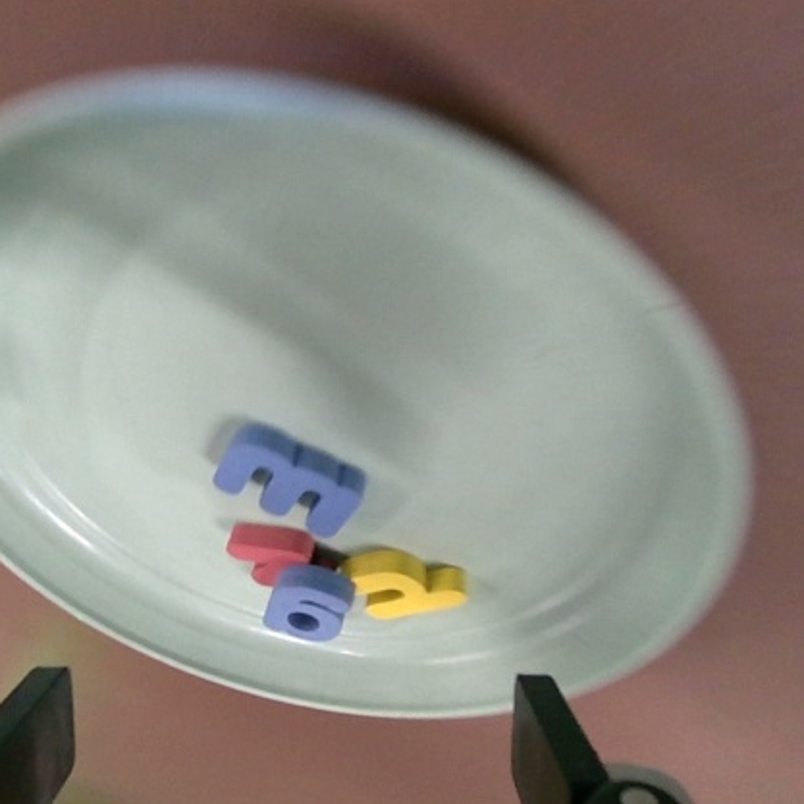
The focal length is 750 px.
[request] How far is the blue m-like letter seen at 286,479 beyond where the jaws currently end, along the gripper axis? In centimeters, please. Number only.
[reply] 3.1
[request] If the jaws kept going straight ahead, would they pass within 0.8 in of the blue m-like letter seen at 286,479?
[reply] no
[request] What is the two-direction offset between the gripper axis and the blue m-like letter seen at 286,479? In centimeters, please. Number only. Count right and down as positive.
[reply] -0.4, -4.7
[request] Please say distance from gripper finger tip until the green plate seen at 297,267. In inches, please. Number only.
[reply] 3.8
